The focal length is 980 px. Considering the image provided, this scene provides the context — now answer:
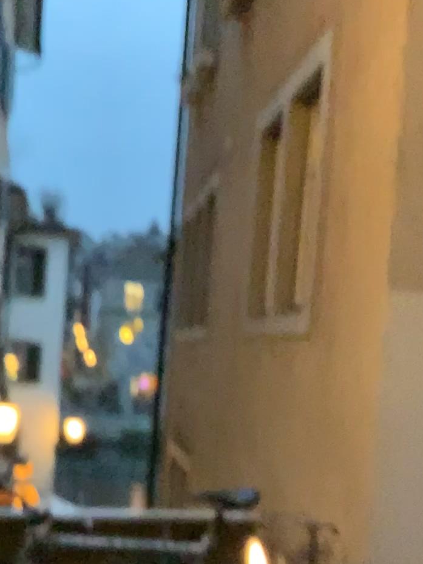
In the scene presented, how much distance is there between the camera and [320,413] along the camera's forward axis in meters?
4.55

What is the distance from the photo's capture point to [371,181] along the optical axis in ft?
13.5

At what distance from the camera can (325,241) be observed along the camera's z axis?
15.8 ft

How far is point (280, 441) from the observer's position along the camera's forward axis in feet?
15.8

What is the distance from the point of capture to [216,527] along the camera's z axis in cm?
377

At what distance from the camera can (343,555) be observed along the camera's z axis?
12.9ft

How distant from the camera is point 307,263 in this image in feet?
16.1
